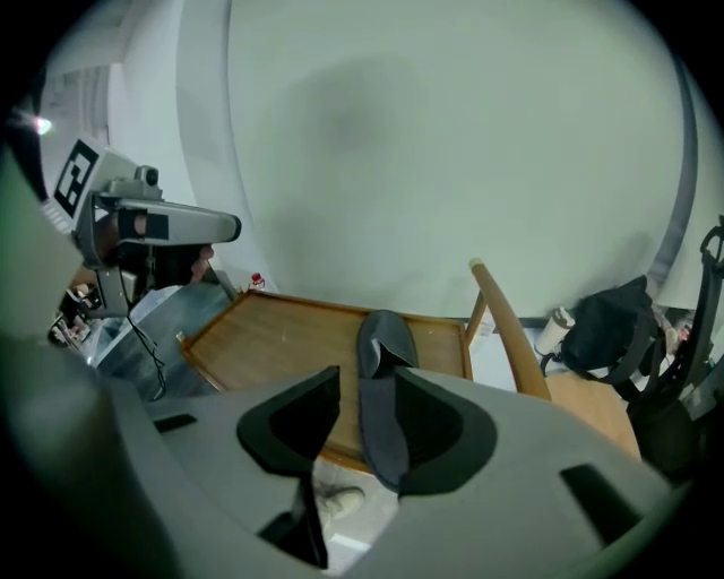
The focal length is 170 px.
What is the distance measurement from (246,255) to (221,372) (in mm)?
418

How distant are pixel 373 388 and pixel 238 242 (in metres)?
0.622

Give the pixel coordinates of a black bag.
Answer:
(617, 322)

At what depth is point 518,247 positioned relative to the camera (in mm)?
373

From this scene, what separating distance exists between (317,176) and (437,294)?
499 millimetres

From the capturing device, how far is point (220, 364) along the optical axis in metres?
0.298

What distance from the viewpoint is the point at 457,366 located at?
264mm

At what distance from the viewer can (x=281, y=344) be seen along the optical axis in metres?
0.351

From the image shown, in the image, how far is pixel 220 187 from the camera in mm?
407

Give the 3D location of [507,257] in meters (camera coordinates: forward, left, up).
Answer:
(0.399, -0.406, 0.077)

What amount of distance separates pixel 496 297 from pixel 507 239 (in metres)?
0.297

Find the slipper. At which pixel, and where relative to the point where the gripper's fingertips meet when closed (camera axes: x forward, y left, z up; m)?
[381,391], offset (0.127, -0.033, -0.111)

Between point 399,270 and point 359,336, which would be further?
point 399,270

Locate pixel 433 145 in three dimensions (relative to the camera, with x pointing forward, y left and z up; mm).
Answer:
(308, -157, 317)

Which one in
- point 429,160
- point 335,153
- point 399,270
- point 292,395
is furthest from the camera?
point 399,270

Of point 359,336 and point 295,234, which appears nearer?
point 359,336

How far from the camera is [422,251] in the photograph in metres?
0.459

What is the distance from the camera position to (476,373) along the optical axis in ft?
1.527

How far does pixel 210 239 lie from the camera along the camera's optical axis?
0.110 metres
